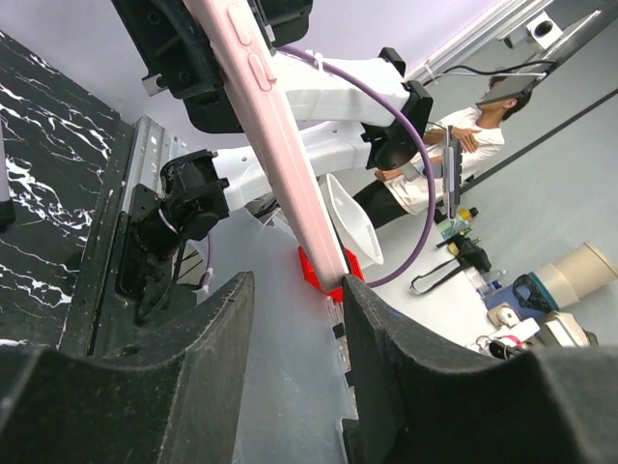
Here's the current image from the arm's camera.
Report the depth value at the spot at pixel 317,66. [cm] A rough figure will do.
38 cm.

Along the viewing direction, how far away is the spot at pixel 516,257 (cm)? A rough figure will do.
237 cm.

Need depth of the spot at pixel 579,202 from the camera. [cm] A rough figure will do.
233 cm.

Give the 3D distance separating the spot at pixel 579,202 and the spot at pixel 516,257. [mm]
514 mm.

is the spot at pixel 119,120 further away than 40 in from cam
No.

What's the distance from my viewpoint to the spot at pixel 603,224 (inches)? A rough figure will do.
87 in.

